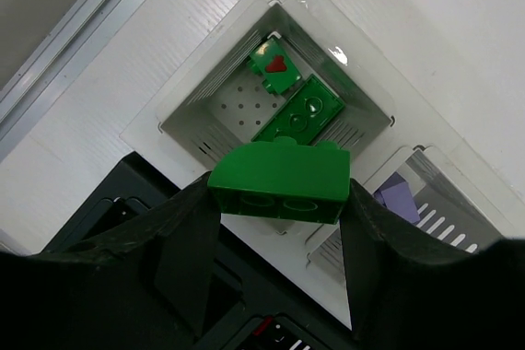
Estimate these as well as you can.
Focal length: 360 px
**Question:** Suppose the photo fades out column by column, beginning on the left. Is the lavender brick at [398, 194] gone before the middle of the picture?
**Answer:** No.

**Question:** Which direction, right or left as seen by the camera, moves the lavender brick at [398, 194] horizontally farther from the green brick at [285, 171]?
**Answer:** Right.

